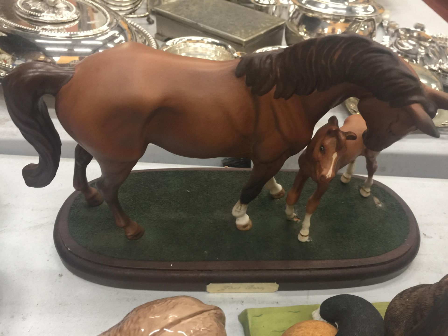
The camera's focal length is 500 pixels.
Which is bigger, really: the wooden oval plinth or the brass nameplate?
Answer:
the wooden oval plinth
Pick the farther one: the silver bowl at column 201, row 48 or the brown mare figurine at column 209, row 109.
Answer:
the silver bowl
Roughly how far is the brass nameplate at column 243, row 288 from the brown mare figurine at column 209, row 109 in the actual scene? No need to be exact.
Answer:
14 centimetres
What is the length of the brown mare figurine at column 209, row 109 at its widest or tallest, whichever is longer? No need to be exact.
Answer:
26 centimetres
